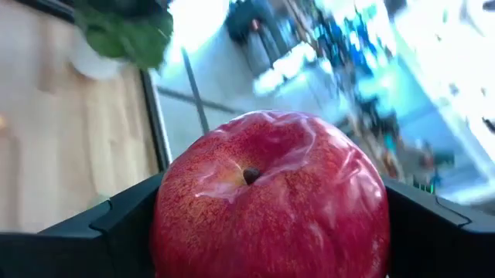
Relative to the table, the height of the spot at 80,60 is 3 cm.
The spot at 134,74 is 0 cm above the table.
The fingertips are 39 cm off the table.
